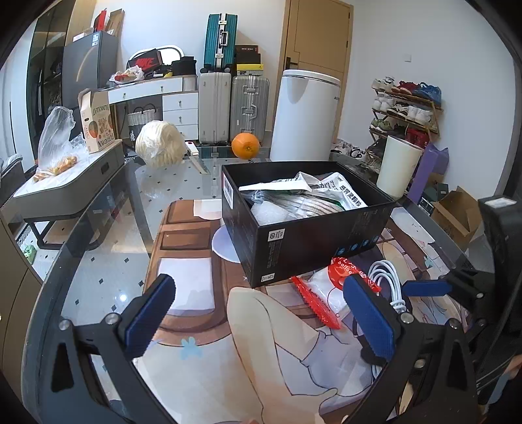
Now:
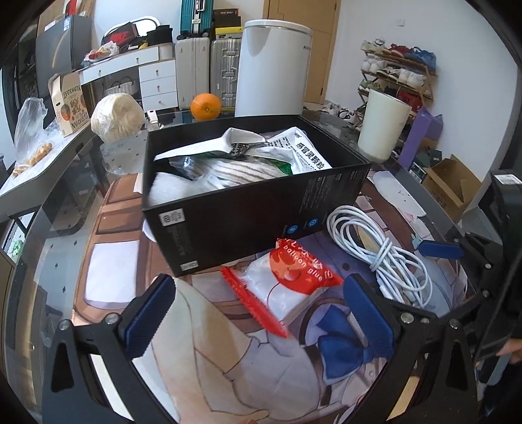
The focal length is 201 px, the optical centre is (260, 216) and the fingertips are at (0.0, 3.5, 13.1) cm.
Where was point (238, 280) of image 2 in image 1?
[309, 287]
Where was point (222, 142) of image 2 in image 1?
[304, 182]
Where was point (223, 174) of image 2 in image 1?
[308, 207]
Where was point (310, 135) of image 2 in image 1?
[348, 179]
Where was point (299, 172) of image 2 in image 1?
[349, 208]
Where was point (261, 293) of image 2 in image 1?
[324, 297]
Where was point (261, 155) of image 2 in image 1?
[318, 195]
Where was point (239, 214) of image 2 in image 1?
[314, 236]
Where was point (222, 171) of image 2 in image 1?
[306, 205]
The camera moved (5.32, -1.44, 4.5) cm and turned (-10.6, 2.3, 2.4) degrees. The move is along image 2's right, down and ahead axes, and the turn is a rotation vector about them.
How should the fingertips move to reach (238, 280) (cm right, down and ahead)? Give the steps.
Match in image 1: (309, 287)
Lens distortion: too large to triangulate
Depth by eye ~ 12.9 cm
Right of the camera ~ -1.5 cm
Down from the camera ~ 4.3 cm
From the fingertips = (right, down, depth) - fingertips = (-1.5, 4.3, 12.9) - (0.0, 3.5, 13.1) = (-1.5, 0.8, -0.2) cm
Would closing now pinch that exact spot? yes
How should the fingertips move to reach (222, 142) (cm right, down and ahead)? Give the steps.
Match in image 1: (304, 182)
Lens distortion: small
Corrected for the turn = (304, 182) rotated by (10.6, -2.3, -2.4) degrees = (295, 141)
Shift in x = 295 - 222 = 73 px
Pixels from centre = 295 - 260 = 35 px
Depth = (focal length * move right - pixels from centre * move ahead) / shift = (201 * 5.32 - 35 * 4.5) / 73 = (1069.32 - 157.5) / 73 = 911.82 / 73 = 12.5 cm
Right of the camera ~ -2.5 cm
Down from the camera ~ -5.0 cm
From the fingertips = (right, down, depth) - fingertips = (-2.5, -5.0, 12.5) - (0.0, 3.5, 13.1) = (-2.5, -8.5, -0.6) cm
Would closing now pinch that exact spot? no
